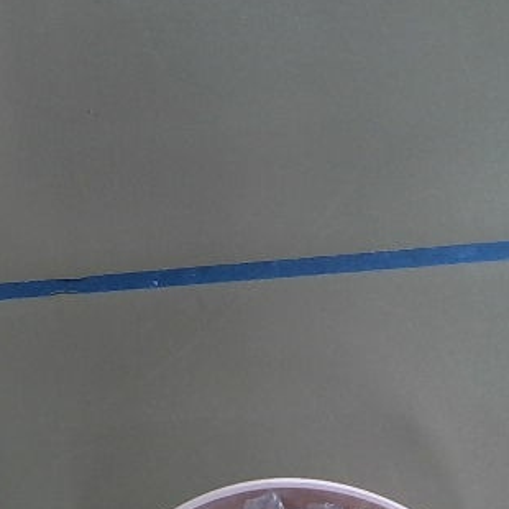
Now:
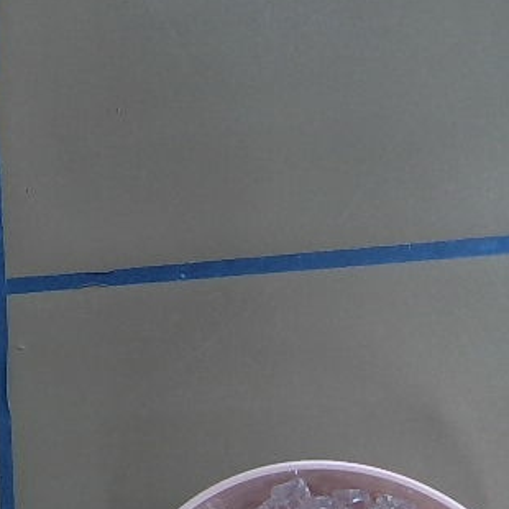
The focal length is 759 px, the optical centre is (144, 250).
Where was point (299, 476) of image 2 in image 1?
[273, 492]
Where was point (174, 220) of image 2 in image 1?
[147, 226]
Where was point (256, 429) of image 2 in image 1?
[231, 440]
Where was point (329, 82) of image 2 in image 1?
[305, 85]
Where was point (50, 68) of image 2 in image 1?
[20, 68]
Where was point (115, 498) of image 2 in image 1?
out of view
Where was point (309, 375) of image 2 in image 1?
[284, 385]
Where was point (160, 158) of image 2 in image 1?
[132, 162]
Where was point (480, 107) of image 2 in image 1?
[459, 111]
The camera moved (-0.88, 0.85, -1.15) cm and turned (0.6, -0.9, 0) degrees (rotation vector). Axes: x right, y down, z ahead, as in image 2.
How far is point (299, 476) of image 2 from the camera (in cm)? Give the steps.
Match in image 1: (273, 492)
Lens distortion: small
Without the rotation = (273, 492) rotated by (-0.6, 0.9, 0) degrees = (286, 501)
Shift in y = 501 − 476 = 25 px
Pixels from centre = 501 − 250 = 251 px
Depth = (focal length × move down − pixels from centre × move ahead) ÷ shift = (759 × 0.85 − 251 × (-1.15)) ÷ 25 = (645.15 − (-288.65)) ÷ 25 = 933.8 ÷ 25 = 37.4 cm
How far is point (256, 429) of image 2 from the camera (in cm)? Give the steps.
Match in image 1: (231, 440)
Lens distortion: small
Without the rotation = (231, 440) rotated by (-0.6, 0.9, 0) degrees = (243, 449)
Shift in y = 449 − 429 = 20 px
Pixels from centre = 449 − 250 = 199 px
Depth = (focal length × move down − pixels from centre × move ahead) ÷ shift = (759 × 0.85 − 199 × (-1.15)) ÷ 20 = (645.15 − (-228.85)) ÷ 20 = 874 ÷ 20 = 43.7 cm
